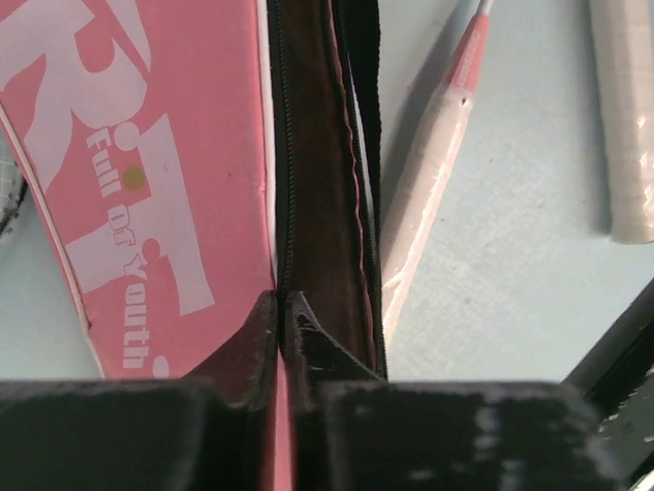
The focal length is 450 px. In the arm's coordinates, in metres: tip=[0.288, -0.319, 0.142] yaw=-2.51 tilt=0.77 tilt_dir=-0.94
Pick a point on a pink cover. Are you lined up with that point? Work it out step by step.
Pink cover: pixel (119, 74)
Where the gripper would land if it went straight down: (284, 252)
Error right in the image ≈ -0.076 m
Error up in the image ≈ 0.091 m
Image right, in the arm's axes = (cos(yaw), sin(yaw)) = (cos(-2.51), sin(-2.51)) = (-0.807, -0.590)
Image up, in the arm's axes = (-sin(yaw), cos(yaw)) = (0.590, -0.807)
Move = error right * image right + error up * image up = -0.076 * (-0.807, -0.590) + 0.091 * (0.590, -0.807) = (0.115, -0.029) m
New position = tip + move = (0.288, -0.319) + (0.115, -0.029) = (0.403, -0.348) m
Length of the move = sqrt(0.115^2 + (-0.029)^2) = 0.119 m
Lined up (within 0.02 m)? 0.119 >= 0.02, so no
